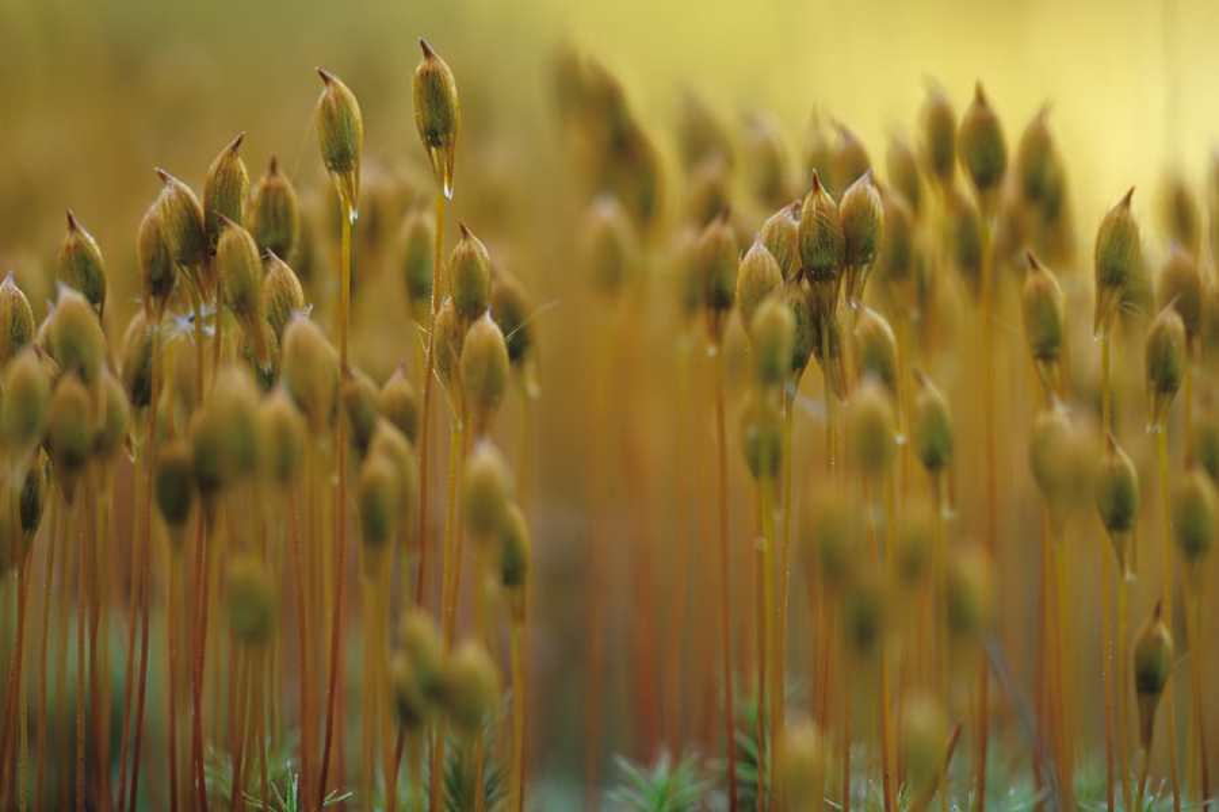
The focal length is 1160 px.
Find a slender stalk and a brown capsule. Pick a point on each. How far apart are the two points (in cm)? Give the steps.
Slender stalk: pixel (680, 547), depth ≈ 9.5 cm
Brown capsule: pixel (438, 115), depth ≈ 7.0 cm
Difference in the image plane ≈ 3.3 cm
Depth difference = 9.5 − 7.0 = 2.5 cm
Straight-line distance = √(difference in the image plane² + depth difference²) = √(3.3² + 2.5²) = 4.1 cm
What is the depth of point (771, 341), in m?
0.063
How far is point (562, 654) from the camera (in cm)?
12.3
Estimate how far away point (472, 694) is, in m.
0.059
